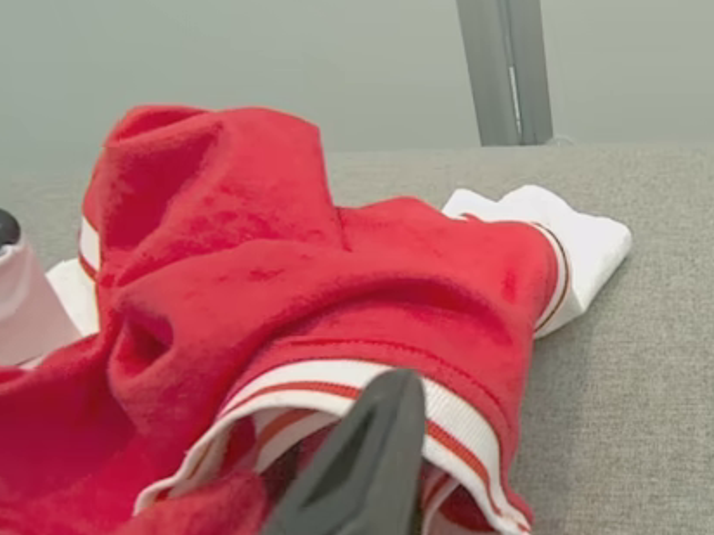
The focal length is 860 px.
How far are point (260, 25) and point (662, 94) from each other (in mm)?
378

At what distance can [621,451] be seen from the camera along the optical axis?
0.242 meters

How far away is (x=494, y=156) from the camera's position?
475mm

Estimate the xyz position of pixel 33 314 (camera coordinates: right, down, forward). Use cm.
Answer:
(-8.1, 1.3, 24.5)

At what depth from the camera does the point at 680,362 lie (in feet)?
0.888

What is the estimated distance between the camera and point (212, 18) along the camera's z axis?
0.862 meters

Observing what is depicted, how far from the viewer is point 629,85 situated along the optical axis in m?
0.765

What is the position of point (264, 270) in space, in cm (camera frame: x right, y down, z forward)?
(-2.1, 0.1, 21.6)

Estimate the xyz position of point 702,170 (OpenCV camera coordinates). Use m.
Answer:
(0.172, -0.050, 0.408)

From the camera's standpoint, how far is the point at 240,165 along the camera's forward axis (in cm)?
23.8

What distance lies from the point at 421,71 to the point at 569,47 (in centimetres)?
13.9

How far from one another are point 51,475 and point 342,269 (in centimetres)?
9.0

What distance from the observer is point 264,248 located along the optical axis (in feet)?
0.724

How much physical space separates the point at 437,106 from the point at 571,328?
559mm

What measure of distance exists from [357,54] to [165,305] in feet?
2.139

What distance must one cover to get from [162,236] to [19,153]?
33.19 inches

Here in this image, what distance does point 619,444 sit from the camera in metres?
0.245

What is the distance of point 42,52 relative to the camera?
94.4 centimetres

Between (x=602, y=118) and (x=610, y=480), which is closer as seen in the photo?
(x=610, y=480)
